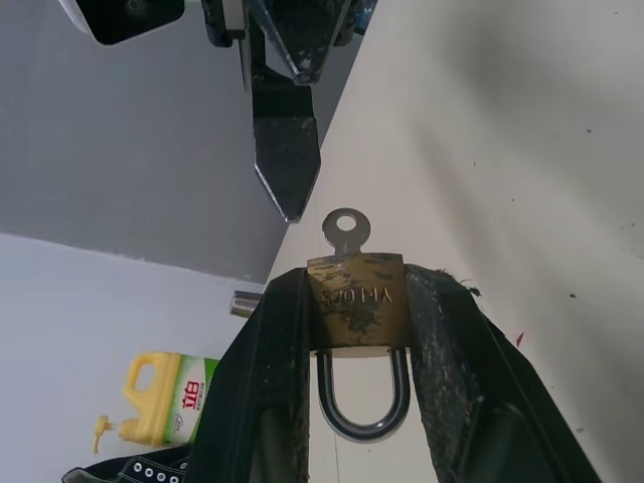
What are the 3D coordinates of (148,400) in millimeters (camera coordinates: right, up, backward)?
(-257, -234, -585)

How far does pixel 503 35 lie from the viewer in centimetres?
23.3

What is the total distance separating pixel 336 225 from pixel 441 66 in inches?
9.77

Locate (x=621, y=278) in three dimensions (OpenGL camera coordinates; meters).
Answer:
(0.105, -0.012, -0.138)

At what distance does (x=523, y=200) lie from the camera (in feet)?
0.622

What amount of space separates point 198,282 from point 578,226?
82.7 cm

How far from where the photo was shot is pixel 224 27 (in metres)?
0.140

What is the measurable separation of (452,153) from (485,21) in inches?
3.45

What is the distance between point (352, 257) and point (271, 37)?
1.99 inches

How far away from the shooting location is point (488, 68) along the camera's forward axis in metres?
0.241

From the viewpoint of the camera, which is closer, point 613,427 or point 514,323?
point 613,427

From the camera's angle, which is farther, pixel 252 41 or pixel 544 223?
pixel 544 223

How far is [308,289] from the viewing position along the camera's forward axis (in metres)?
0.089

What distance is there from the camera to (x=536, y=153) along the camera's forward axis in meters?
0.188

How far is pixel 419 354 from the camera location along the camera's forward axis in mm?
83

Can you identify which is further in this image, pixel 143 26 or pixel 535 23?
pixel 535 23

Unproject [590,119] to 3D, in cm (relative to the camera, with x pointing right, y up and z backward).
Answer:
(11.2, 5.2, -16.4)

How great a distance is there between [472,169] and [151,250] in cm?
79.4

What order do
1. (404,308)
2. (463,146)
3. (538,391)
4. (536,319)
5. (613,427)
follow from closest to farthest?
1. (538,391)
2. (404,308)
3. (613,427)
4. (536,319)
5. (463,146)

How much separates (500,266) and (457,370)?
148mm

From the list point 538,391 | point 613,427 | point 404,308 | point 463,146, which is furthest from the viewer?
point 463,146

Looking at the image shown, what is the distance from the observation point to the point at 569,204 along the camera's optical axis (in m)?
0.165

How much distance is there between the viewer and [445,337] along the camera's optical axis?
6.8 centimetres
